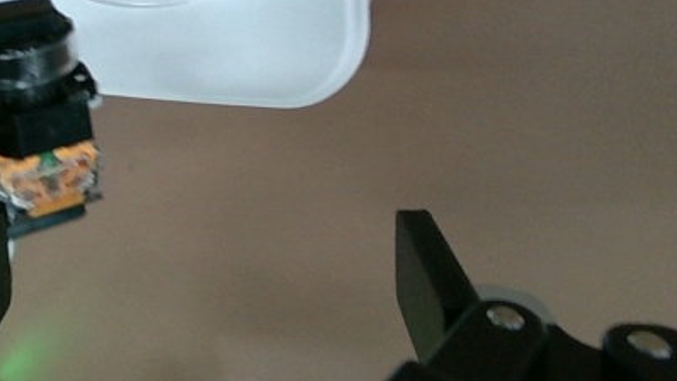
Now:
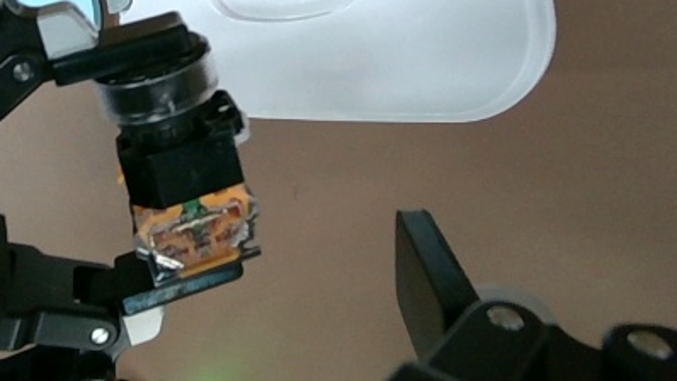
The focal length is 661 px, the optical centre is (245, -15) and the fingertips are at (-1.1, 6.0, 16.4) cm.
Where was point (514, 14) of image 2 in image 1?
[337, 19]
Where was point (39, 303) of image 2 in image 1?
out of view
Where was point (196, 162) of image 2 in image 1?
[54, 122]
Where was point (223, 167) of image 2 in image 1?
[77, 127]
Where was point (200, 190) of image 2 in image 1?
[55, 144]
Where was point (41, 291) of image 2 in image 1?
out of view
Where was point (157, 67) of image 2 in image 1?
[28, 42]
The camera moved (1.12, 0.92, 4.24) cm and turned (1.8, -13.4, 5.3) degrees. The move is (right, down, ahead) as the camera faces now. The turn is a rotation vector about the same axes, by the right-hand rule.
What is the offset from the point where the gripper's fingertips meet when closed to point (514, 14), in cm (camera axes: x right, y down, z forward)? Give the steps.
In image 1: (337, 19)
Lens distortion: small
Without the rotation = (337, 19) rotated by (-1.8, 13.4, -5.3) degrees = (507, 26)
Shift in y = 26 - 14 = 12 px
Pixels from centre = 26 - (-15) = 41 px
Depth = (focal length × move down - pixels from centre × move ahead) / shift = (661 × 0.92 - 41 × 4.24) / 12 = (608.12 - 173.84) / 12 = 434.28 / 12 = 36.2 cm
Right of the camera ≈ 14.9 cm
Down from the camera ≈ 1.6 cm
From the fingertips = (right, down, depth) - fingertips = (14.9, 1.6, 36.2) - (-1.1, 6.0, 16.4) = (16.0, -4.4, 19.8) cm
Between the fingers? no
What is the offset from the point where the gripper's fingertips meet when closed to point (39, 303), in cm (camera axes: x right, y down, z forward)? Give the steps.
In image 1: out of view, so can't triangulate
Estimated depth ≈ 21.8 cm
Right of the camera = (x - centre x) × depth / focal length = (39 - 245) × 21.8 / 661 = -6.8 cm
Down from the camera = (y - centre y) × depth / focal length = (303 - (-15)) × 21.8 / 661 = 10.5 cm
From the fingertips = (right, down, depth) - fingertips = (-6.8, 10.5, 21.8) - (-1.1, 6.0, 16.4) = (-5.7, 4.5, 5.4) cm
Between the fingers? no
